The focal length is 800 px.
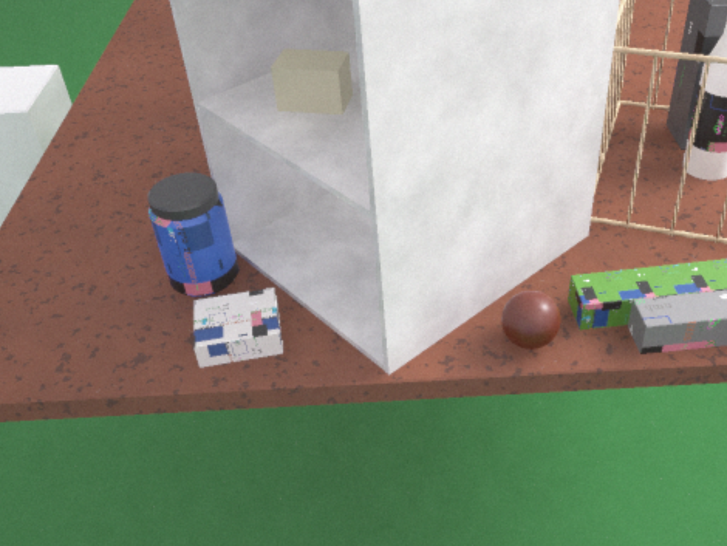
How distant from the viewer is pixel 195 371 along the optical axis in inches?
31.47

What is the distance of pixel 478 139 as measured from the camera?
0.696 metres

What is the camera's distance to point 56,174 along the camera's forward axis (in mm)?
1103

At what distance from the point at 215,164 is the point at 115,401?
268 mm

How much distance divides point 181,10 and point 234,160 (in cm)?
17.6

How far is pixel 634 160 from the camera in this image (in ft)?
3.380

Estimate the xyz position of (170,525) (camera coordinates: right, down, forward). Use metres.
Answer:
(-0.363, 0.477, 1.540)

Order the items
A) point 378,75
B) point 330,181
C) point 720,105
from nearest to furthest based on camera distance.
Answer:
1. point 378,75
2. point 330,181
3. point 720,105

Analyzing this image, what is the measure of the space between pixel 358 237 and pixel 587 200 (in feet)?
0.865

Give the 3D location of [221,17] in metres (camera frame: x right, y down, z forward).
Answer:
(-0.138, -0.251, 0.799)

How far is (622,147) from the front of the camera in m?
1.055

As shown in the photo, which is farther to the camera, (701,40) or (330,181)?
(701,40)

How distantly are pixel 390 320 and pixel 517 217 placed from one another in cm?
17.5

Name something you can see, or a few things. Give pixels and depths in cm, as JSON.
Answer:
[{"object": "block", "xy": [313, 81], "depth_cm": 76.9}, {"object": "bottle", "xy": [726, 92], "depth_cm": 90.7}, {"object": "ball", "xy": [531, 319], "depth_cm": 74.8}]

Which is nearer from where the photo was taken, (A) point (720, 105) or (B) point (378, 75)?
(B) point (378, 75)

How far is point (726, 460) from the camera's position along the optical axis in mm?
1539

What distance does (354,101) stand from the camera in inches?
31.71

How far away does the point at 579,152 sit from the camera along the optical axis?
818mm
